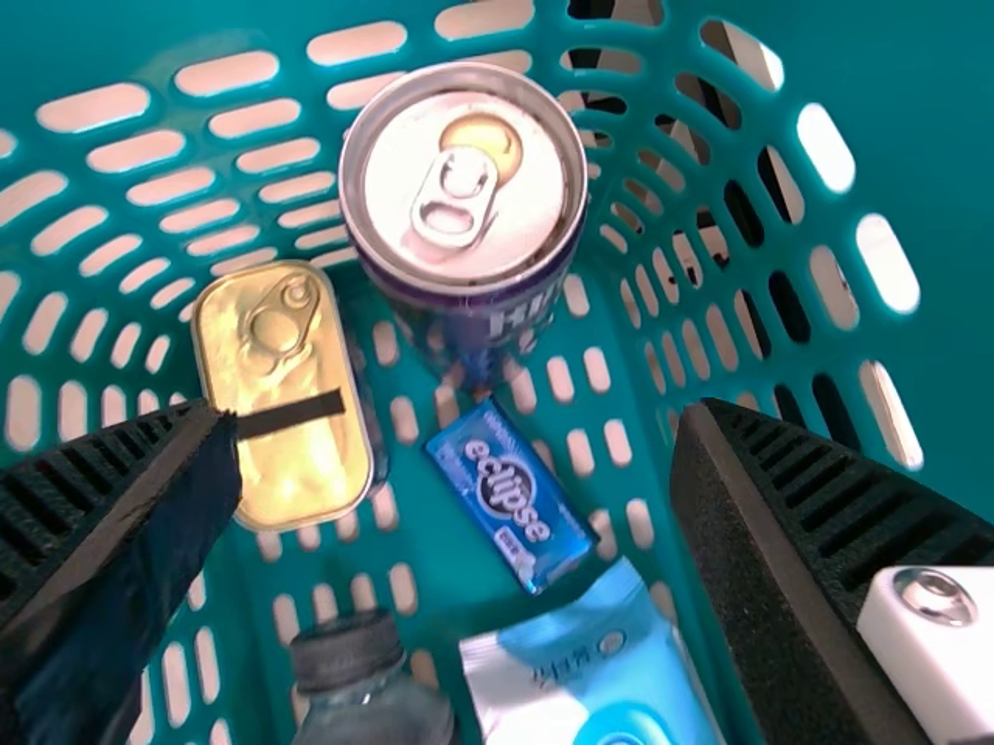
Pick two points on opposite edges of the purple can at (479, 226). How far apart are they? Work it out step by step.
Real span ≈ 5.5 cm
Edge pixels: (341, 180), (572, 258)
Span in pixels = √((572 - 341)² + (258 - 180)²) = 244 px
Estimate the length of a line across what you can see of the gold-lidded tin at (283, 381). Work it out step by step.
Real span ≈ 9.9 cm
Edge pixels: (254, 269), (319, 520)
Span in pixels = √((319 - 254)² + (520 - 269)²) = 259 px
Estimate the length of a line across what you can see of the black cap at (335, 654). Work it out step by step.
Real span ≈ 3.7 cm
Edge pixels: (294, 667), (397, 635)
Span in pixels = √((397 - 294)² + (667 - 635)²) = 108 px
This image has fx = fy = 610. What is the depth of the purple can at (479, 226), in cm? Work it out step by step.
Depth = focal length · real span / span in pixels = 610 · 5.5 / 244 = 13.8 cm
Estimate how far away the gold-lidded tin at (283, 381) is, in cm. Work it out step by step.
Depth = focal length · real span / span in pixels = 610 · 9.9 / 259 = 23.3 cm
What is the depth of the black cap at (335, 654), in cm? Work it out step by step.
Depth = focal length · real span / span in pixels = 610 · 3.7 / 108 = 20.9 cm
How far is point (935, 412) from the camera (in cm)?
12.5
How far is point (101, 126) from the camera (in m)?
0.15
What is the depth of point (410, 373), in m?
0.28
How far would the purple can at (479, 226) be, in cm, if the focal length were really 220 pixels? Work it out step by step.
Depth = focal length · real span / span in pixels = 220 · 5.5 / 244 = 5.0 cm
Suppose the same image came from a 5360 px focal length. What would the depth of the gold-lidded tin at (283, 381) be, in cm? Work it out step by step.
Depth = focal length · real span / span in pixels = 5360 · 9.9 / 259 = 204.9 cm
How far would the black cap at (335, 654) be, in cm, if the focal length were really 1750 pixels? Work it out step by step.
Depth = focal length · real span / span in pixels = 1750 · 3.7 / 108 = 60.0 cm
